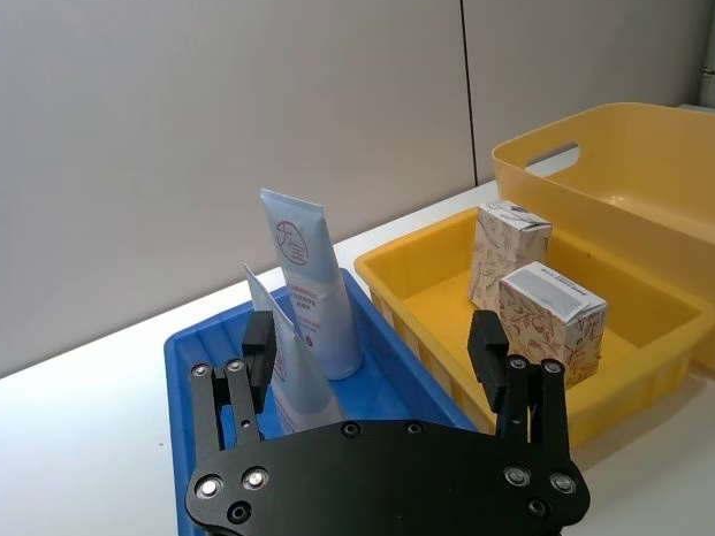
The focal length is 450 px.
> What's the range from the camera to pixel (20, 170)? [inches] Round it. Answer in a sentence.
Pixel (20, 170) is at a depth of 16 inches.
> How much more remote from the camera is pixel (436, 12) than pixel (333, 431)? [inches] Round it. Answer in a sentence.
The additional distance from the camera to pixel (436, 12), beyond pixel (333, 431), is 16 inches.
> For my depth test, please say which of pixel (35, 230) and pixel (599, 100) is the farther object. Answer in a sentence.
As for pixel (35, 230) and pixel (599, 100), the farther away is pixel (599, 100).
